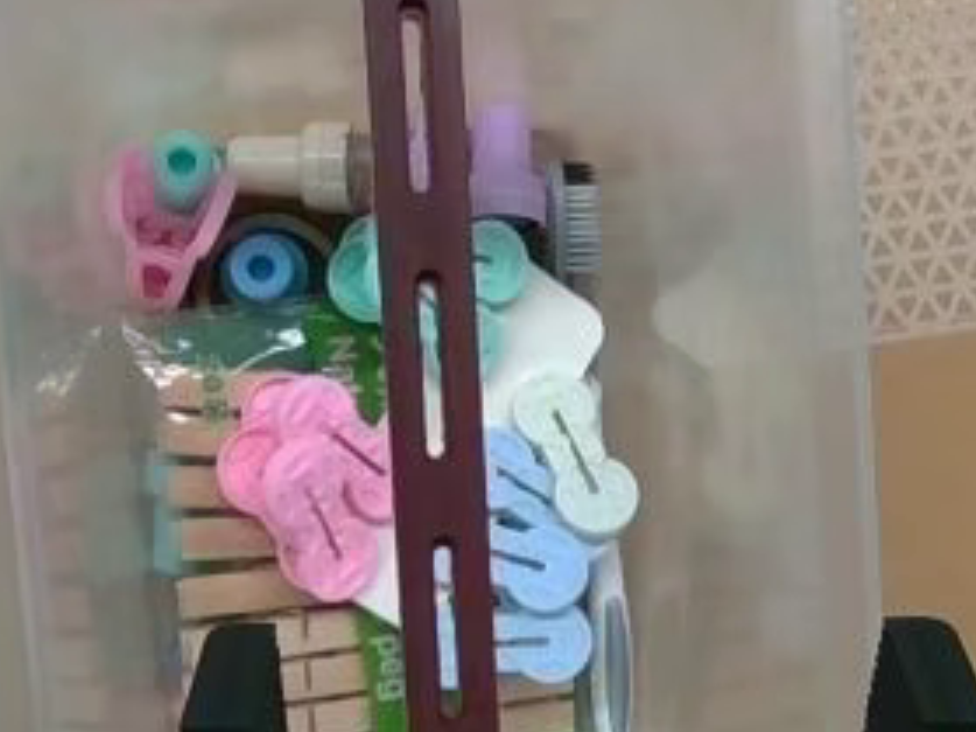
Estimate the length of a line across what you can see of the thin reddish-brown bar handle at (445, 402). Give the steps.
Physical span ≈ 1.6 cm
Endpoints: (391, 406), (478, 401)
Span in pixels = √((478 - 391)² + (406 - 401)²) = 87 px
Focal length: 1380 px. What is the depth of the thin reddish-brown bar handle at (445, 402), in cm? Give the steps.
Depth = focal length × physical span / span in pixels = 1380 × 1.6 / 87 = 25.4 cm
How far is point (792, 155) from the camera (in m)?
0.302
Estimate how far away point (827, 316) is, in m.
0.298
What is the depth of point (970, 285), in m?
0.464
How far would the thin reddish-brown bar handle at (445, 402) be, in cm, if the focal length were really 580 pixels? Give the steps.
Depth = focal length × physical span / span in pixels = 580 × 1.6 / 87 = 10.7 cm
